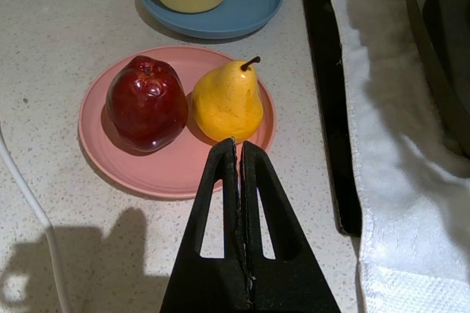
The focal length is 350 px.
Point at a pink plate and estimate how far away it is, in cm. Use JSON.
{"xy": [161, 173], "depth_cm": 33.5}
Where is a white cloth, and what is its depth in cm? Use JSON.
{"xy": [451, 249], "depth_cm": 30.8}
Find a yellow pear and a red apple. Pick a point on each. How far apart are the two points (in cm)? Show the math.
Yellow pear: at (226, 98), depth ≈ 31.0 cm
Red apple: at (146, 106), depth ≈ 29.0 cm
Gap across the image ≈ 6.8 cm
Depth gap = 31.0 − 29.0 = 2.0 cm
Total distance = √(gap across the image² + depth gap²) = √(6.8² + 2.0²) = 7.1 cm
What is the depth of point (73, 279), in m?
0.284
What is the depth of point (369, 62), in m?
0.443
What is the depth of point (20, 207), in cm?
31.4
